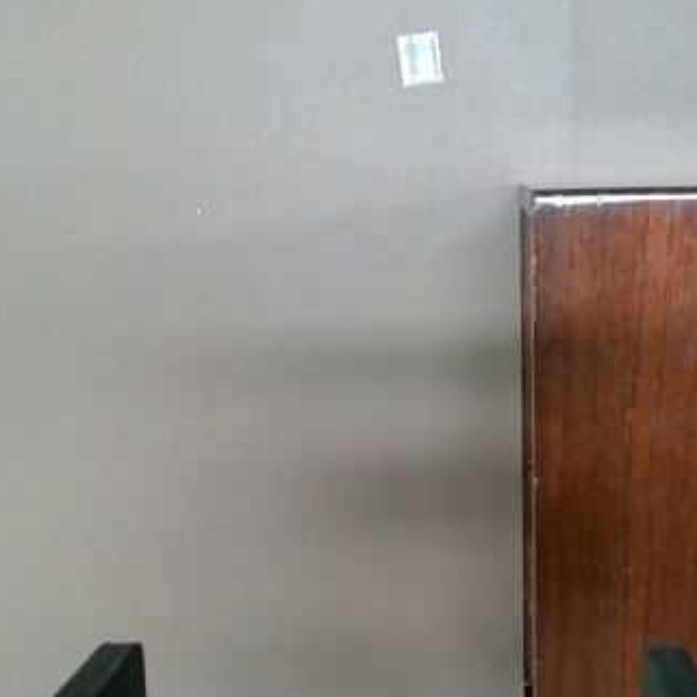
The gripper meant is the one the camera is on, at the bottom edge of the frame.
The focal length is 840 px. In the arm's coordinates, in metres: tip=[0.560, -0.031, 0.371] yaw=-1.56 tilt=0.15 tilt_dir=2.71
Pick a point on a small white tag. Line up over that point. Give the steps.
Small white tag: at (420, 51)
Where the gripper would land: (468, 315)
Gap right in the picture ≈ -0.026 m
Gap up in the picture ≈ 0.159 m
Picture right, in the arm's axes = (cos(yaw), sin(yaw)) = (cos(-1.56), sin(-1.56)) = (0.011, -1.000)
Picture up, in the arm's axes = (-sin(yaw), cos(yaw)) = (1.000, 0.011)
Move = gap right × picture right + gap up × picture up = -0.026 × (0.011, -1.000) + 0.159 × (1.000, 0.011) = (0.159, 0.028) m
Target = tip + move = (0.560, -0.031) + (0.159, 0.028) = (0.719, -0.003) m
Length of the move = √(0.159² + 0.028²) = 0.161 m
Lined up before the move (within 0.02 m)? 0.161 ≥ 0.02, so no
